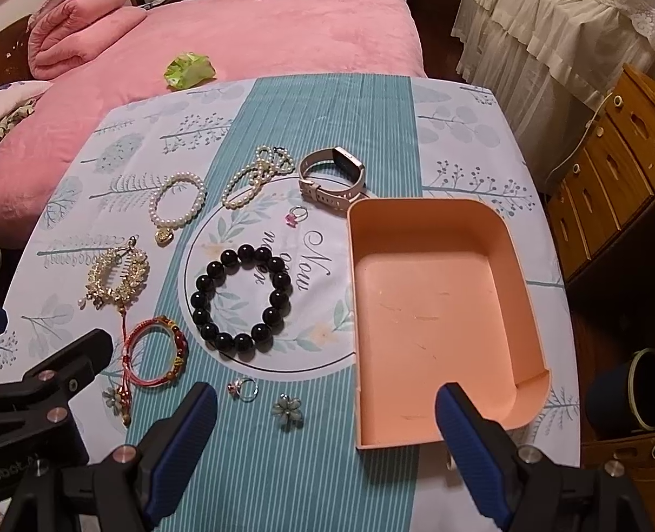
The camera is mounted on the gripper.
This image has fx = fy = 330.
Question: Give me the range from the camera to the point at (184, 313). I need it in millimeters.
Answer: ~264 mm

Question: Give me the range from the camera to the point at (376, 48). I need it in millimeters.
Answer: ~737 mm

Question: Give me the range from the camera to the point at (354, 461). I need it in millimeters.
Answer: ~200 mm

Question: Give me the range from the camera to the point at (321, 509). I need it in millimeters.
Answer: ~183 mm

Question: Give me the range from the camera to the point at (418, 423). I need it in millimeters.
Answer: ~209 mm

